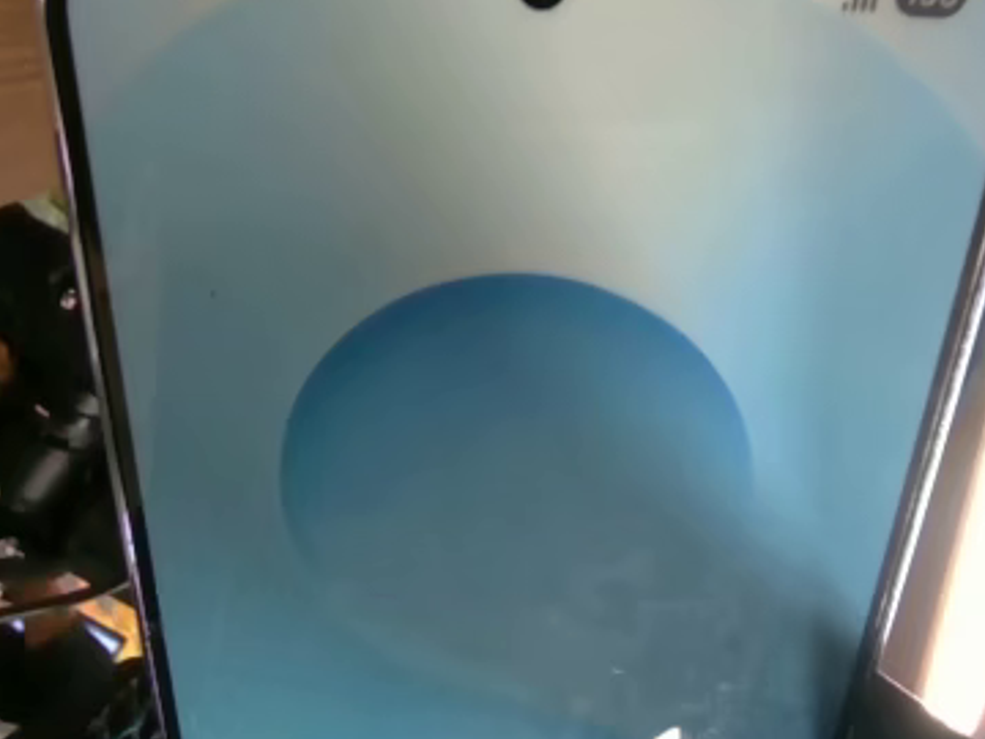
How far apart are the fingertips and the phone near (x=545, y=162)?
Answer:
0.058 meters
